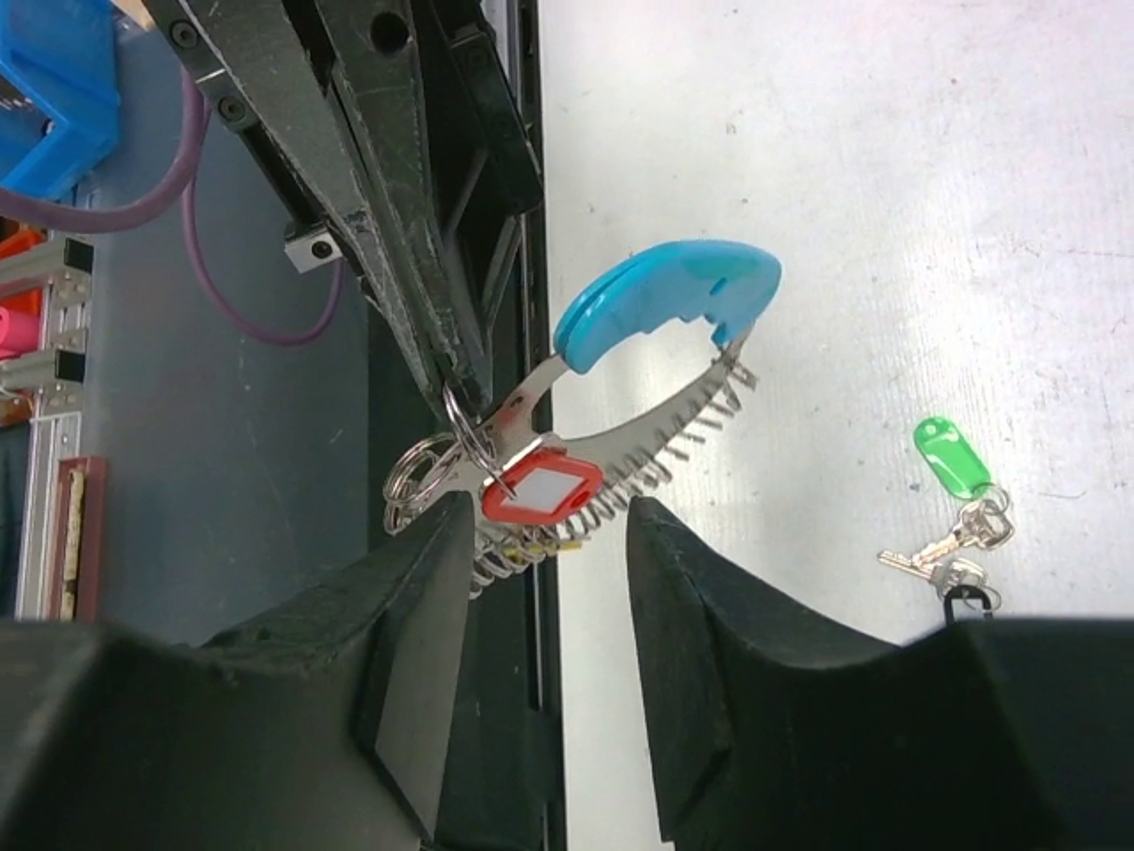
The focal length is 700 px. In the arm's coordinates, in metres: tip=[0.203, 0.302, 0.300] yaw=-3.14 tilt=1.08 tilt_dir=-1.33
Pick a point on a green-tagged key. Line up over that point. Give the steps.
Green-tagged key: at (959, 468)
Going straight down, the gripper lands at: (583, 513)
Gap right in the image ≈ 0.110 m
Gap up in the image ≈ 0.033 m
Image right, in the arm's axes = (cos(yaw), sin(yaw)) = (cos(-3.14), sin(-3.14)) = (-1.000, -0.002)
Image up, in the arm's axes = (-sin(yaw), cos(yaw)) = (0.002, -1.000)
Move = gap right * image right + gap up * image up = 0.110 * (-1.000, -0.002) + 0.033 * (0.002, -1.000) = (-0.110, -0.033) m
Target = tip + move = (0.203, 0.302) + (-0.110, -0.033) = (0.093, 0.269) m
Length of the move = sqrt((-0.110)^2 + (-0.033)^2) = 0.115 m
Lined up already (within 0.02 m)? 0.115 >= 0.02, so no
